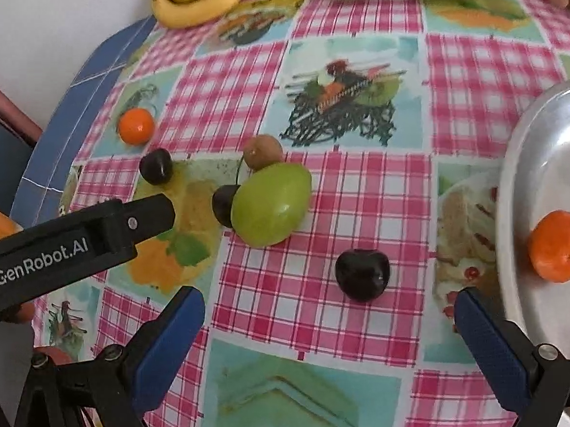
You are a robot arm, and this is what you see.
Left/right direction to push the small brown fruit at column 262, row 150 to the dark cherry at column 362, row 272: right.
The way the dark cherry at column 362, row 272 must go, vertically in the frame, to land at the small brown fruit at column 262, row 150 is up.
